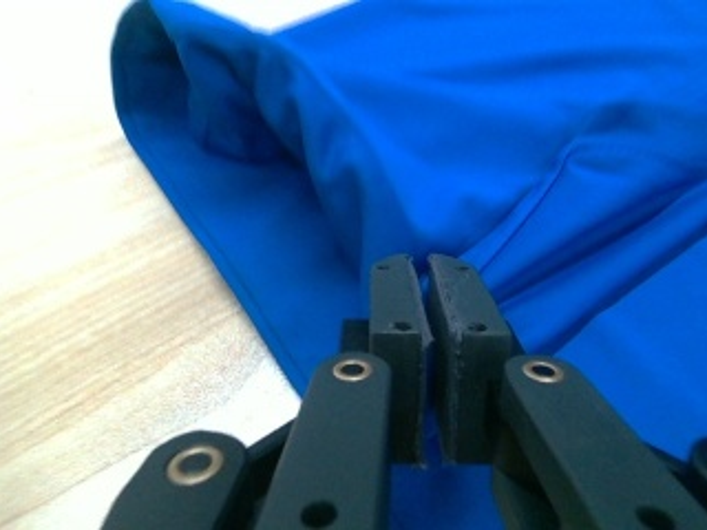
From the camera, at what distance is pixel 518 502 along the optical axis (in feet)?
0.218

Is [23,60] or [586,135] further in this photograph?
[23,60]

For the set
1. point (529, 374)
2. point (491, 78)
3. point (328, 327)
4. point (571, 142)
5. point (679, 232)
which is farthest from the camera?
point (491, 78)

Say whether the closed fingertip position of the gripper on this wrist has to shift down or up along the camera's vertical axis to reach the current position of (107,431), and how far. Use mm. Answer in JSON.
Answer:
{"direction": "down", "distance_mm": 30}

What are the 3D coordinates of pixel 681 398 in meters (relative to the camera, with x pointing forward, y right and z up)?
(0.093, 0.066, -0.027)

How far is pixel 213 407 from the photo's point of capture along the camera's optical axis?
0.372 feet

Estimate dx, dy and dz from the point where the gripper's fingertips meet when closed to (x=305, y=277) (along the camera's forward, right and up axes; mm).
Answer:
(1, -27, 5)

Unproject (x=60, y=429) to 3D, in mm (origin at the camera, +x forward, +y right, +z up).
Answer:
(112, -67, -38)

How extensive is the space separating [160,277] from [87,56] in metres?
0.109

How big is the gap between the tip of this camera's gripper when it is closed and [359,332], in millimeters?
32

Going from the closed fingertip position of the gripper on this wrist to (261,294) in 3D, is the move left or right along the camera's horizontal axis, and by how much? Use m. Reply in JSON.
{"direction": "left", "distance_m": 0.036}

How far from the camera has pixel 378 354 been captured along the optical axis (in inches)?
2.97

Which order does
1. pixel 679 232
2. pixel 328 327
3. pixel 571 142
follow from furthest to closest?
pixel 571 142 > pixel 679 232 > pixel 328 327

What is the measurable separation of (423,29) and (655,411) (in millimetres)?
155

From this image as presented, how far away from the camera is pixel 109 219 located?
14.4 cm

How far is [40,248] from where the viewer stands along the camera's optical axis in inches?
5.47

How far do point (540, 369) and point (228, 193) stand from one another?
0.320 ft

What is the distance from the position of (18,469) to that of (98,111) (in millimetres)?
116

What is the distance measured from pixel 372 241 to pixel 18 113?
5.53 inches

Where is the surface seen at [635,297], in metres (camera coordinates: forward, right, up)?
(0.110, 0.067, -0.008)

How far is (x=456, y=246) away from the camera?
0.116 metres

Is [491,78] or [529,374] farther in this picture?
[491,78]

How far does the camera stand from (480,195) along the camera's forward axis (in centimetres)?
12.7

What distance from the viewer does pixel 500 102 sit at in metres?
0.159

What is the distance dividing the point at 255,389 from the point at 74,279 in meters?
0.061

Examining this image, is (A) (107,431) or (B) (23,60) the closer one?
(A) (107,431)

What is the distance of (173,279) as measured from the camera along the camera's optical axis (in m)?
0.132
